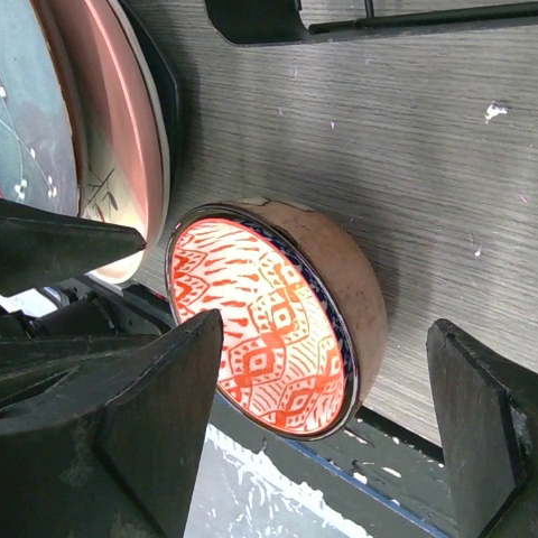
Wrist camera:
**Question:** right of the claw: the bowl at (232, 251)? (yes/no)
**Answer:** No.

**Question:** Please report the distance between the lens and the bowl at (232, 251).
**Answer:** 266 mm.

